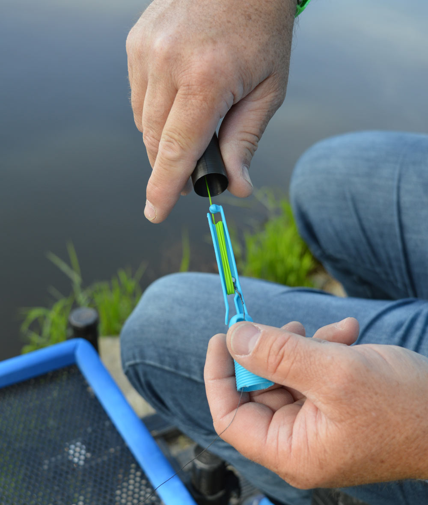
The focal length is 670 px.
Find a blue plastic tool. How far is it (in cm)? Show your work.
Position in the image: (238, 299)
Edges: (214, 204), (252, 390)
Size in pixels = sqrt((252 - 214)**2 + (390 - 204)**2) = 190 px
True size ~ 12.5 cm
Distance from the camera = focal length * true size / size in pixels = 670 * 12.5 / 190 = 44.1 cm
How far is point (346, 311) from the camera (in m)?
0.507
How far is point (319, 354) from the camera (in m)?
0.389
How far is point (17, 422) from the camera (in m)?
0.522
